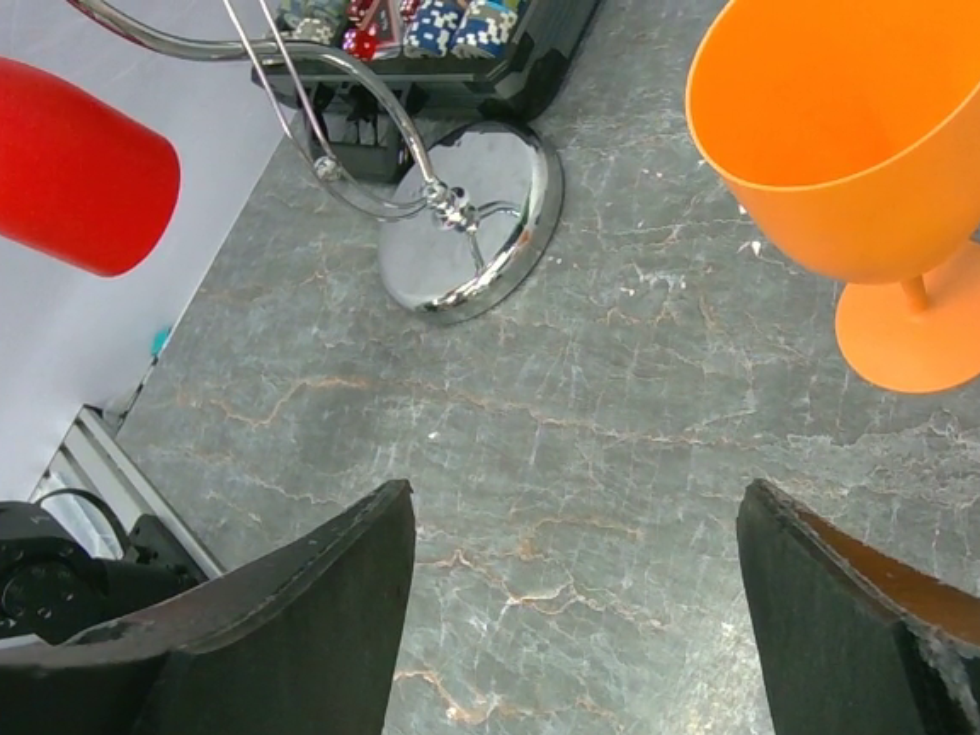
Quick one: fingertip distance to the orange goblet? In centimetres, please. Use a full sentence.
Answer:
The gap between the jaw tips and the orange goblet is about 18.0 centimetres.
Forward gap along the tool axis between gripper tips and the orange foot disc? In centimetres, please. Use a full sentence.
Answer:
The approach depth from the fingertips to the orange foot disc is about 13.7 centimetres.
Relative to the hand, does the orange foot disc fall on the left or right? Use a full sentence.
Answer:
To bring the tool in line with the orange foot disc, nudge it right.
